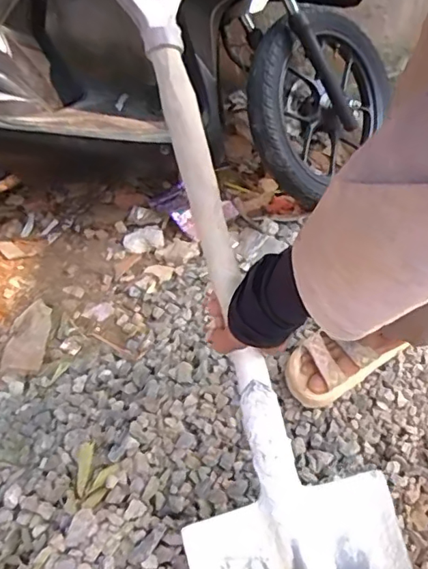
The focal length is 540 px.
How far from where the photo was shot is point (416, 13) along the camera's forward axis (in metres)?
1.610

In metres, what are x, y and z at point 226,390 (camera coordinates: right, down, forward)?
(0.023, 0.185, 0.944)

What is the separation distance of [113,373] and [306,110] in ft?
2.689

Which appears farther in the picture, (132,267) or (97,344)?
(132,267)

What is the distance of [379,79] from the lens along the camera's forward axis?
1.487 meters

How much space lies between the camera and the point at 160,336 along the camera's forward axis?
3.901 ft

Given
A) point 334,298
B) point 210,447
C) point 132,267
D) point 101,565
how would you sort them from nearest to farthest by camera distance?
1. point 334,298
2. point 101,565
3. point 210,447
4. point 132,267

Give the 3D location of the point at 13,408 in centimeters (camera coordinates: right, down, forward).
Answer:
(-39.0, 24.4, 109.5)

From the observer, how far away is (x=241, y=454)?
83.7 centimetres

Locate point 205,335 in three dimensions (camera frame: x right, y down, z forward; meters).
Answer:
(-0.015, 0.108, 1.137)

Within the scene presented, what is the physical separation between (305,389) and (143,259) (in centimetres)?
67.9

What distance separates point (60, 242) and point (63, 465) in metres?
0.731

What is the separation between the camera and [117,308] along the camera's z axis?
1298 mm

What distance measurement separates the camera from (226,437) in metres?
0.862

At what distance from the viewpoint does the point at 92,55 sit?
1.890 meters

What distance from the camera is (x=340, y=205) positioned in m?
0.339

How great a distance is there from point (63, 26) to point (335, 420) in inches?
59.49

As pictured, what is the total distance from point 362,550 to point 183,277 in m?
0.864

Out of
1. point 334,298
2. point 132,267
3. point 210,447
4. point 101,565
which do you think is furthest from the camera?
point 132,267

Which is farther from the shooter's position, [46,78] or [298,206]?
[298,206]

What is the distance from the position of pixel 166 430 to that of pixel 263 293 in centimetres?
42.0

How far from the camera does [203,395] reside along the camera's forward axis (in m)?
0.926

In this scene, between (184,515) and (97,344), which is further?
(97,344)
